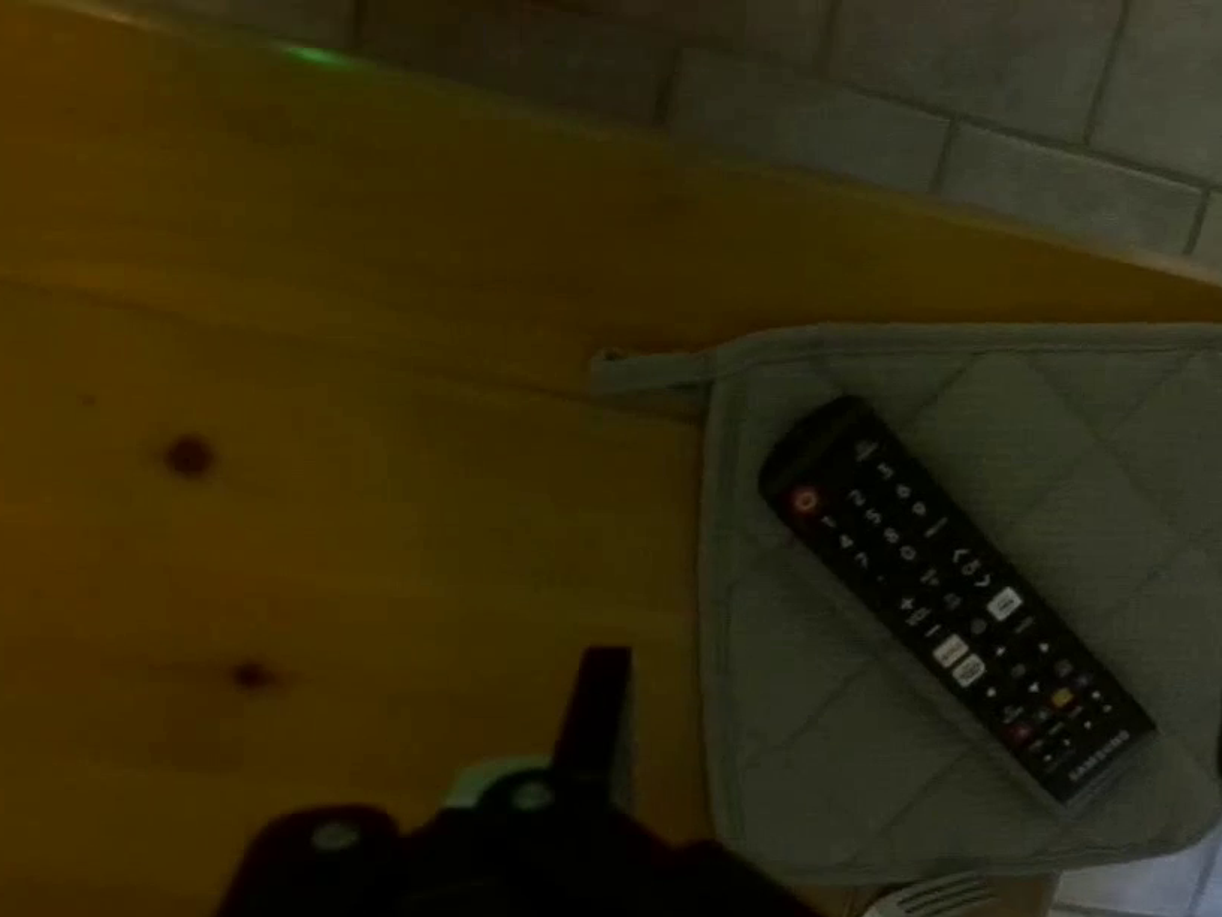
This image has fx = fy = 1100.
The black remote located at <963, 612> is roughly 2 inches across.
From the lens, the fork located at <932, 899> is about 17 inches away.
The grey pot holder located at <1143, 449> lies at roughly 15 inches from the camera.
